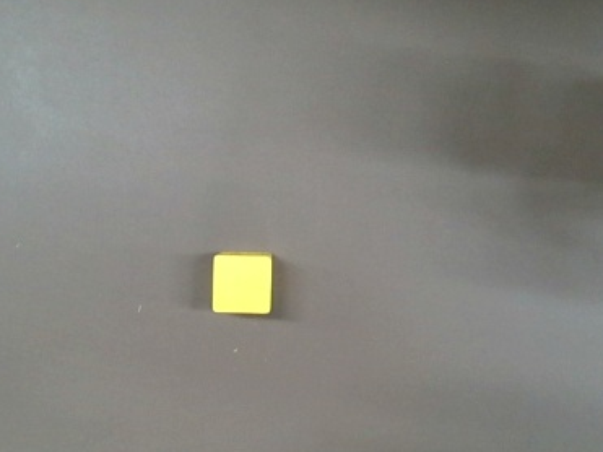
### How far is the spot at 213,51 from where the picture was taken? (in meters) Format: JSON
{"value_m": 0.583}

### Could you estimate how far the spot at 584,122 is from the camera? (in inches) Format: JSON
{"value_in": 23.5}

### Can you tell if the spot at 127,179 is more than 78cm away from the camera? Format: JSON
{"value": false}

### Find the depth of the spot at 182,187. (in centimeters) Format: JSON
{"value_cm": 58.5}

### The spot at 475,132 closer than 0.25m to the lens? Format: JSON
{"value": false}

